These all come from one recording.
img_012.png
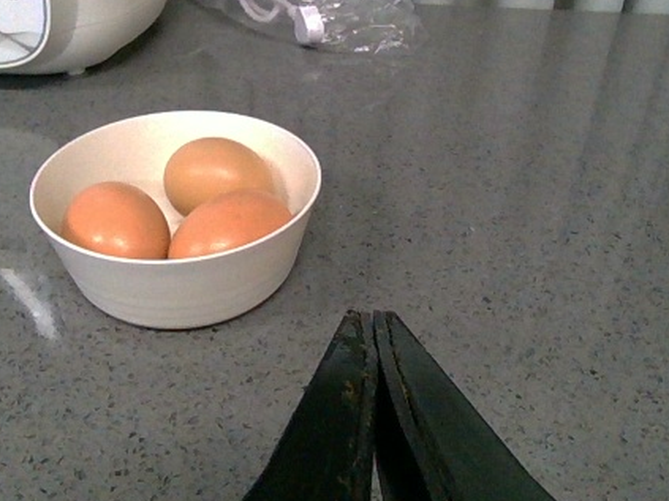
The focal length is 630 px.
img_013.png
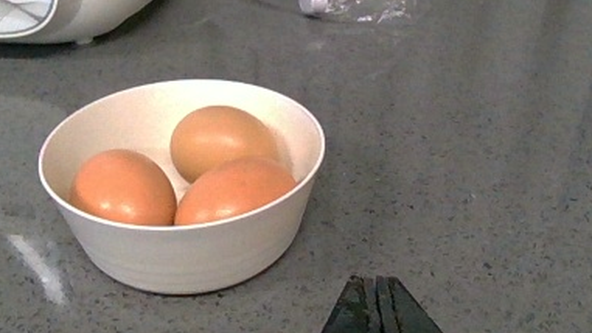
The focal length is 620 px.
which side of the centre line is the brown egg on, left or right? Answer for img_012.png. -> Left
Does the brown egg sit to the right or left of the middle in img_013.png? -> Left
